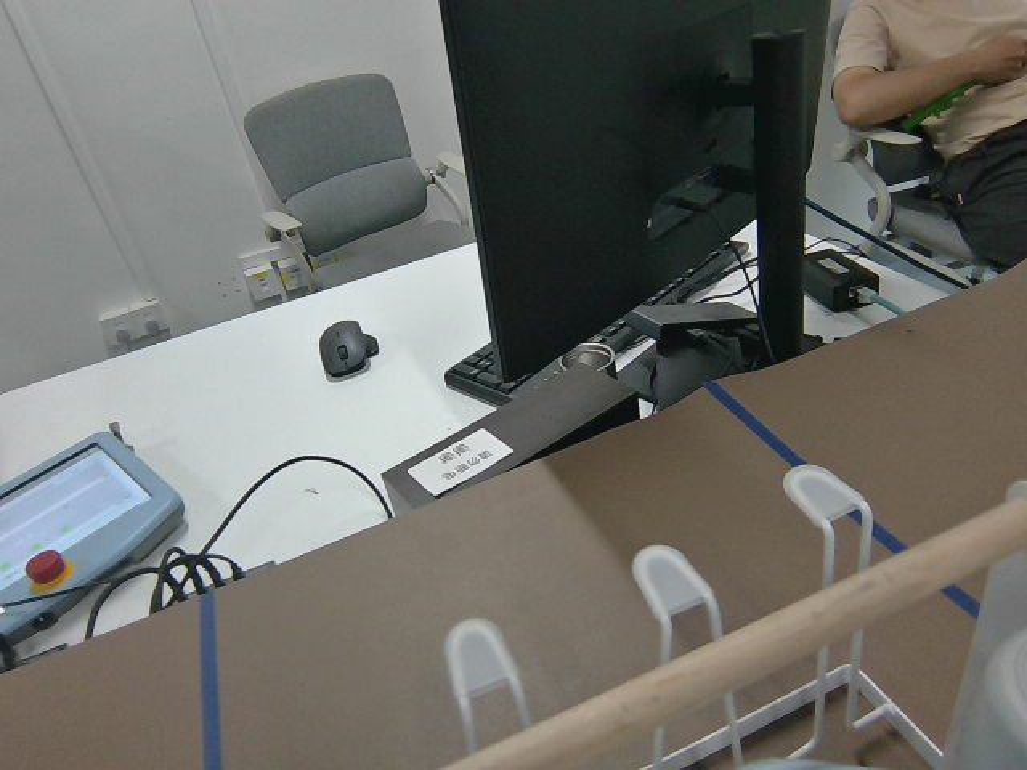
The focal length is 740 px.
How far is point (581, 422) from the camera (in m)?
0.645
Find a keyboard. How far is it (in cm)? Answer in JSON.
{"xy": [475, 377], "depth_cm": 83.2}
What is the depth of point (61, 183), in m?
2.003
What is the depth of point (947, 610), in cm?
39.3
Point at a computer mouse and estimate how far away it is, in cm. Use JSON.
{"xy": [347, 348], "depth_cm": 92.1}
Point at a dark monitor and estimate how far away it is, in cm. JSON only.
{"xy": [597, 124], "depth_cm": 54.5}
